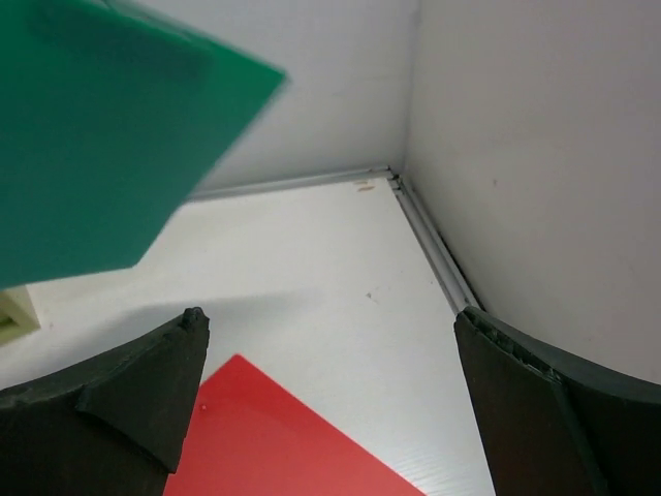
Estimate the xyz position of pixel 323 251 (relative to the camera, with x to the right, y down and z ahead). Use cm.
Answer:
(-1.8, 0.1, 62.2)

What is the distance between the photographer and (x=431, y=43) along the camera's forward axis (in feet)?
2.007

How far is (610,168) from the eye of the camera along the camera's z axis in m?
0.357

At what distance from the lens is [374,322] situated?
1.775 feet

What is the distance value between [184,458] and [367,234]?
1.291 feet

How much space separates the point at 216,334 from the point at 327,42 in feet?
1.515

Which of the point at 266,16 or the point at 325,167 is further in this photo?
the point at 325,167

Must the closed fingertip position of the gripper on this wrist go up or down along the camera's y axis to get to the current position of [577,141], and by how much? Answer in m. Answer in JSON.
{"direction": "up", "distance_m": 0.129}

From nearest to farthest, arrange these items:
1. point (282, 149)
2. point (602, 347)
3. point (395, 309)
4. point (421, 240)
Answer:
point (602, 347) → point (395, 309) → point (421, 240) → point (282, 149)

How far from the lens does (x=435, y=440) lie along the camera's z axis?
443 mm

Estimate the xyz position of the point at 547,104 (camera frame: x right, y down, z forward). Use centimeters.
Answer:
(21.8, -15.0, 41.3)

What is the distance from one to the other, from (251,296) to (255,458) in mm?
212

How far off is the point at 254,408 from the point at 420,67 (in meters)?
0.565

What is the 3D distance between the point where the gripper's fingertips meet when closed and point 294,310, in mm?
409

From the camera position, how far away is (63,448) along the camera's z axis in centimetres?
6.9

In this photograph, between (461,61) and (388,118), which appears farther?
(388,118)

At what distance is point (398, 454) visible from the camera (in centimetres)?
43.3

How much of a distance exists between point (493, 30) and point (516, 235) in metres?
0.245

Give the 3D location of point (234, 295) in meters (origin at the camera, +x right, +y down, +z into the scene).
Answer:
(-0.140, 0.061, 0.565)

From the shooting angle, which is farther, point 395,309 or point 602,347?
point 395,309

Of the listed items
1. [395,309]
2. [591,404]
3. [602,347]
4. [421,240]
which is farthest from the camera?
[421,240]

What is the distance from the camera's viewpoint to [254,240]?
2.078 feet

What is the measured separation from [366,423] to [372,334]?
0.114 m

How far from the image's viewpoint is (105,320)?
0.532 m

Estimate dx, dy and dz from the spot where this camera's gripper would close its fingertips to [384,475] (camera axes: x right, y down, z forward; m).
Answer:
(0.053, 0.210, 0.269)

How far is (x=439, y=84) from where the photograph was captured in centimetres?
61.4

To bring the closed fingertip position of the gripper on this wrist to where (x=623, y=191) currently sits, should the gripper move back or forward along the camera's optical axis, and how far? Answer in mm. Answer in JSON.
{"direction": "forward", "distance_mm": 201}
